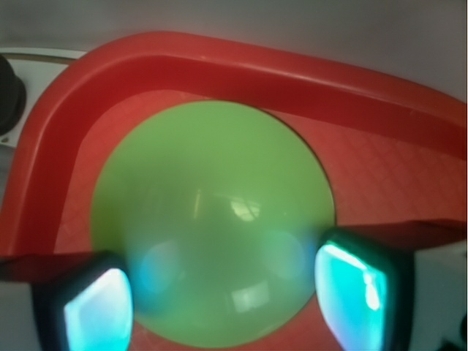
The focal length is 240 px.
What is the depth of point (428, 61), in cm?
7.9
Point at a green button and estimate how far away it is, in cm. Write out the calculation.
Pixel: (211, 219)
Edges: (152, 117), (280, 326)
Size in pixels = √((280 - 152)² + (326 - 117)²) = 245 px
Real size ≈ 6.7 cm
Distance = focal length × real size / size in pixels = 240 × 6.7 / 245 = 6.6 cm
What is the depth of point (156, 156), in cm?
6.7
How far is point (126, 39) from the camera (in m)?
0.093
